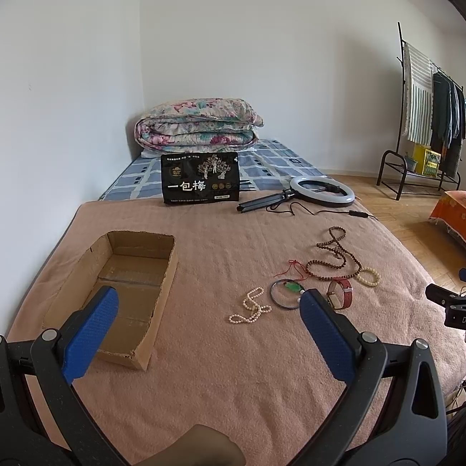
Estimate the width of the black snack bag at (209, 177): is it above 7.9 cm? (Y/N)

Y

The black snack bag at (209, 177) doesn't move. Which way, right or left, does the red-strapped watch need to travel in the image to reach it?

Left

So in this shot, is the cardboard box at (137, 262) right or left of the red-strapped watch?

Left

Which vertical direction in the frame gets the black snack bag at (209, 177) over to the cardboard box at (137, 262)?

Down

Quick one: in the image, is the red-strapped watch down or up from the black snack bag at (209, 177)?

Down

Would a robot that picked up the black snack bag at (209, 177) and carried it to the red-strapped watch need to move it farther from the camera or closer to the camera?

Closer

